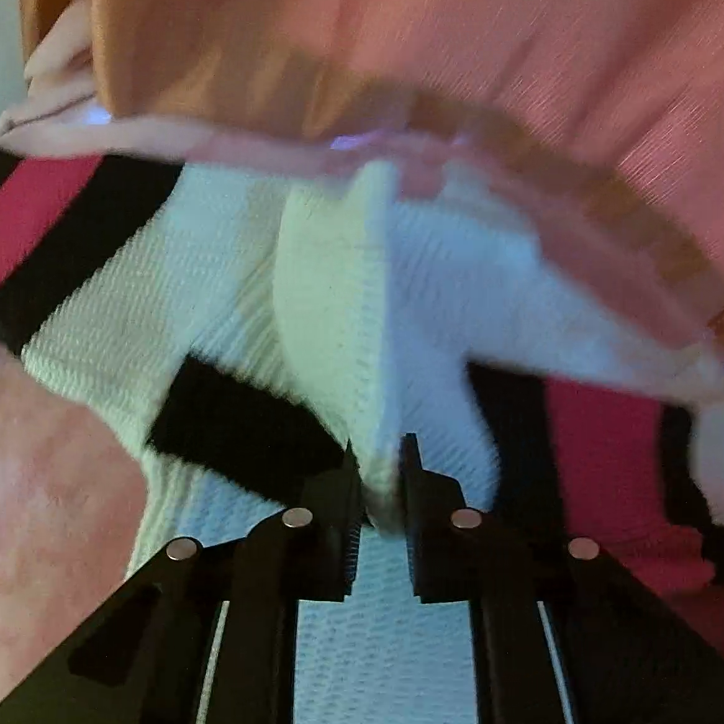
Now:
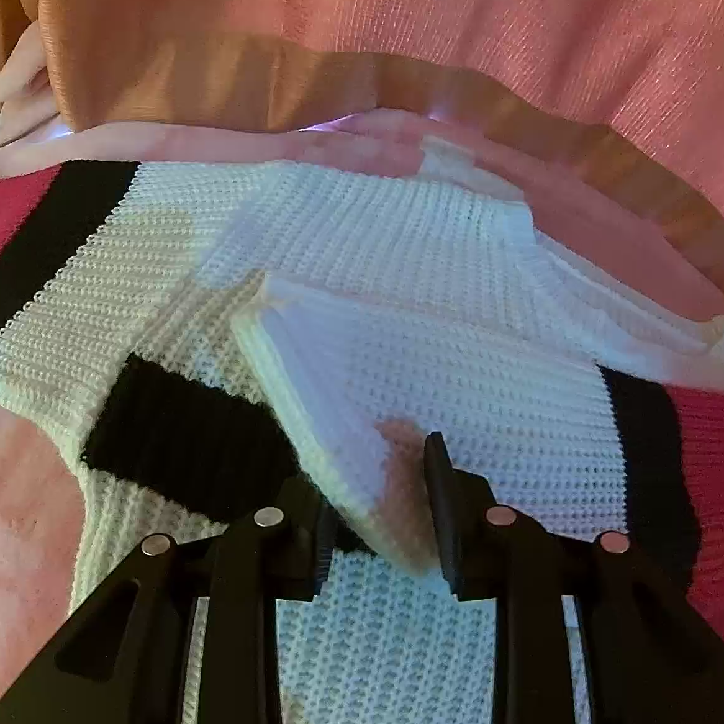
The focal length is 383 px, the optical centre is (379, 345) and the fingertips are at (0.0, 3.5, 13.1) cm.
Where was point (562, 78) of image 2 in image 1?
[582, 123]
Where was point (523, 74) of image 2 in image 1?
[546, 117]
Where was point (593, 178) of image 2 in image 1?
[595, 216]
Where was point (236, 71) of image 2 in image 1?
[279, 82]
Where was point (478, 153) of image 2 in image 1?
[495, 182]
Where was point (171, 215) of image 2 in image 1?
[218, 219]
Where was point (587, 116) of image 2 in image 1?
[596, 161]
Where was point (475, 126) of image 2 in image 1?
[495, 157]
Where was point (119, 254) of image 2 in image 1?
[169, 252]
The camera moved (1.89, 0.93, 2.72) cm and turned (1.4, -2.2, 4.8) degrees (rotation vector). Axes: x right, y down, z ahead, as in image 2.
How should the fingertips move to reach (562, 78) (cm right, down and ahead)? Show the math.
In image 1: (582, 123)
Lens distortion: too large to triangulate
Estimated depth ≈ 17.8 cm
Right of the camera ≈ 11.6 cm
Down from the camera ≈ -16.9 cm
From the fingertips = (right, down, depth) − fingertips = (11.6, -16.9, 17.8) − (0.0, 3.5, 13.1) = (11.6, -20.4, 4.7) cm
Between the fingers? no
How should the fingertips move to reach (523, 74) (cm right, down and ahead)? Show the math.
In image 1: (546, 117)
Lens distortion: too large to triangulate
Estimated depth ≈ 18.4 cm
Right of the camera ≈ 9.1 cm
Down from the camera ≈ -17.0 cm
From the fingertips = (right, down, depth) − fingertips = (9.1, -17.0, 18.4) − (0.0, 3.5, 13.1) = (9.1, -20.5, 5.3) cm
Between the fingers? no
